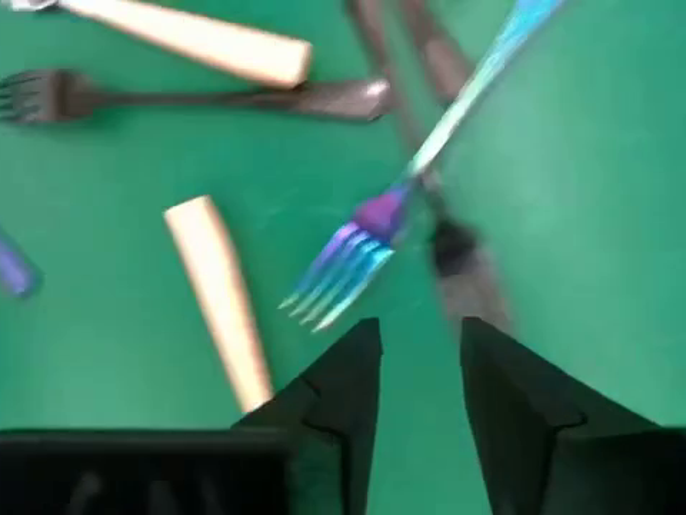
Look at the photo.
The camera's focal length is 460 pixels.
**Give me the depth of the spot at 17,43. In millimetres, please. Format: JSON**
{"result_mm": 256}

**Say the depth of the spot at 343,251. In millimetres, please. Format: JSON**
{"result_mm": 221}

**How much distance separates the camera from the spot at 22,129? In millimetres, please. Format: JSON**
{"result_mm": 257}

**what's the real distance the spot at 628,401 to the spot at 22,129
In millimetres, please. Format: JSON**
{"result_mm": 333}

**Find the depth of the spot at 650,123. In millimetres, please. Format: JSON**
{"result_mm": 192}

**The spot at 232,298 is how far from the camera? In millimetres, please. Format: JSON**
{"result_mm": 225}

